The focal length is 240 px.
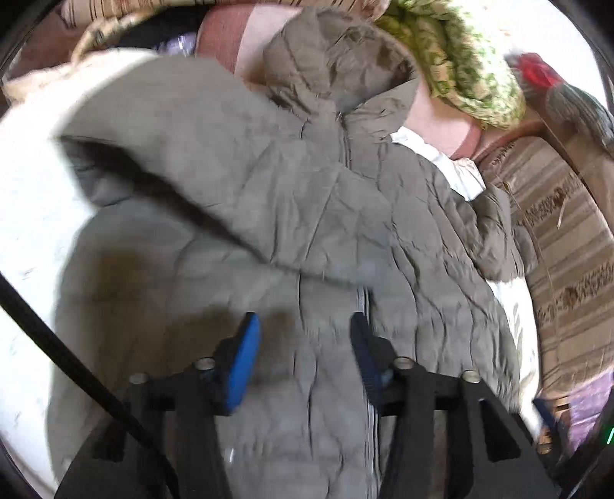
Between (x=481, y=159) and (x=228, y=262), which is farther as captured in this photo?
(x=481, y=159)

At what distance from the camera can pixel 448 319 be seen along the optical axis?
8.37 inches

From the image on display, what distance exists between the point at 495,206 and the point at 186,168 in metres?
0.444

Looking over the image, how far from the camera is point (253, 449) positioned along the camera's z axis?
10.9 centimetres

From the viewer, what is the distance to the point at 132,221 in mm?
145

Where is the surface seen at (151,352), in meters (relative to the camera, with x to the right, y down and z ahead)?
(-0.099, 0.061, 0.118)

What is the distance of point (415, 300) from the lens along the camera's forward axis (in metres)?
0.214

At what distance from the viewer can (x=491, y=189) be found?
0.320 m

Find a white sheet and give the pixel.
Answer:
(27, 214)

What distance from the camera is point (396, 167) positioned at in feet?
1.067

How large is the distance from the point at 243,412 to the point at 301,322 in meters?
0.077

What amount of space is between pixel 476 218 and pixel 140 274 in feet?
1.487

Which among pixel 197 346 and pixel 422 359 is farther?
pixel 422 359

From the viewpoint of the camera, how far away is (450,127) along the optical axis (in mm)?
478

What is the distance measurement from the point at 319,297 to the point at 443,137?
60.0cm

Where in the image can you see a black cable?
(58, 346)

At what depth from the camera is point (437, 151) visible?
0.512 meters

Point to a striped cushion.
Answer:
[567, 245]

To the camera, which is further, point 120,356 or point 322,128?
point 322,128

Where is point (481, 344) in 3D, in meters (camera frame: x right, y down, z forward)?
(0.209, 0.104, 0.210)
